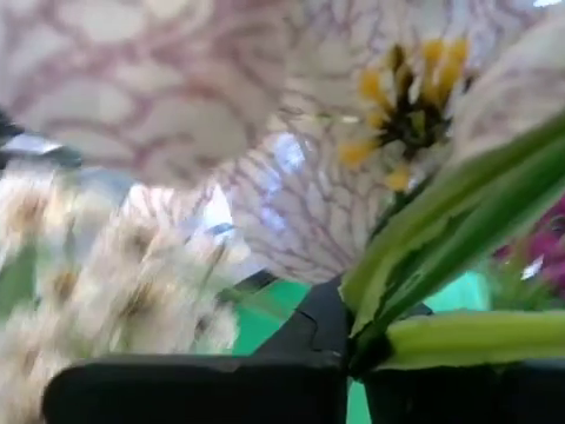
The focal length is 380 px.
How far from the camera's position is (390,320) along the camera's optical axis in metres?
0.07

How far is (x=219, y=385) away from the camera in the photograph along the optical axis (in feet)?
0.12

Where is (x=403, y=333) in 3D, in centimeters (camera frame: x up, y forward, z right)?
(-2.1, 6.3, 2.1)

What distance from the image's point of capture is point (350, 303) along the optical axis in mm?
80

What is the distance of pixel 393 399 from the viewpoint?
6.0 centimetres

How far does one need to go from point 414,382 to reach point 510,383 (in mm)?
20

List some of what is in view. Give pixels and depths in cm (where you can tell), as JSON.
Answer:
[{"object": "veined white blossom", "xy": [319, 130]}, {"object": "green leaf", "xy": [369, 309], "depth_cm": 7.6}]

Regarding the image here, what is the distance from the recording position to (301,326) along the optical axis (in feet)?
0.22

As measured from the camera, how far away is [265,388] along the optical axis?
35 mm

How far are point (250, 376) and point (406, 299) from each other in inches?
1.96

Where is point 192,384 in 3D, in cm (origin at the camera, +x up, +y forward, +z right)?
(-1.6, 3.5, -0.8)

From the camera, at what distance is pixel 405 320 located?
0.225 feet

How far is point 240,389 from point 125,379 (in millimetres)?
11

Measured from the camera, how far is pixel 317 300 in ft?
0.26
